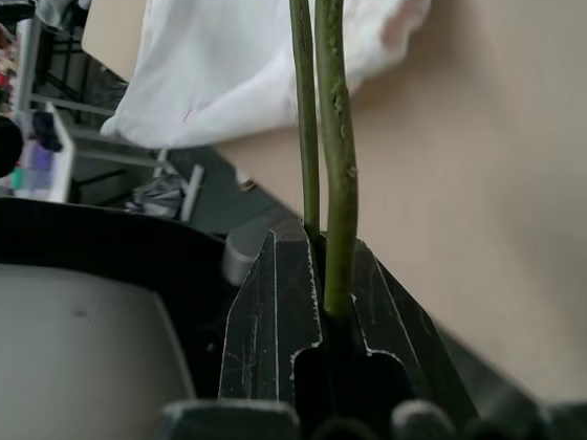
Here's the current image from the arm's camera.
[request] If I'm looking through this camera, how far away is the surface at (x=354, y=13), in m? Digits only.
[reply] 0.177
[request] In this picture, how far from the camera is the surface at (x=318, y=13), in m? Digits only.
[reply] 0.058
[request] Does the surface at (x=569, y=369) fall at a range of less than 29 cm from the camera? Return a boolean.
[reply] true
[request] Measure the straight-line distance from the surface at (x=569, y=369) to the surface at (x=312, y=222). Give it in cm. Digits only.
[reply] 10.9
